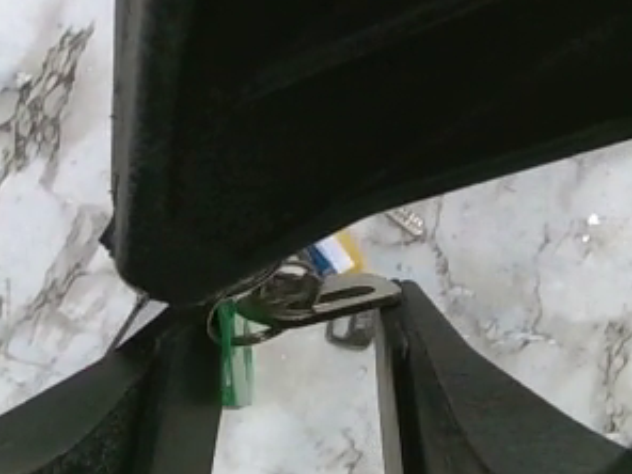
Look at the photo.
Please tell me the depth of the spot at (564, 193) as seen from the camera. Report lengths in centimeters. 36.1 centimeters
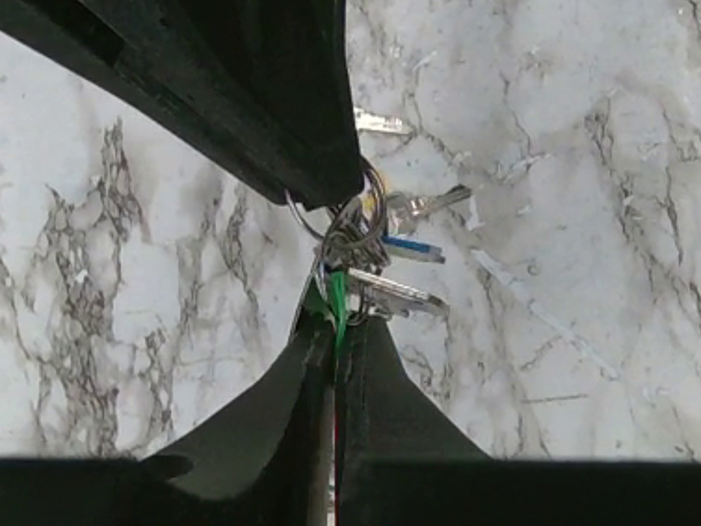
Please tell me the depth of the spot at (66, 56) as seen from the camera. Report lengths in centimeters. 11.6 centimeters
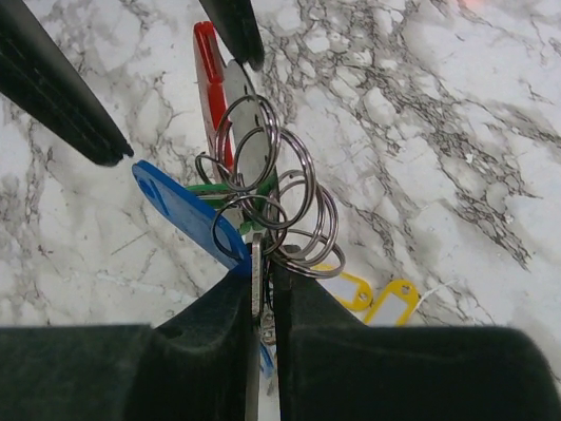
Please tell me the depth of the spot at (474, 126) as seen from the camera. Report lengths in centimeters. 32.8 centimeters
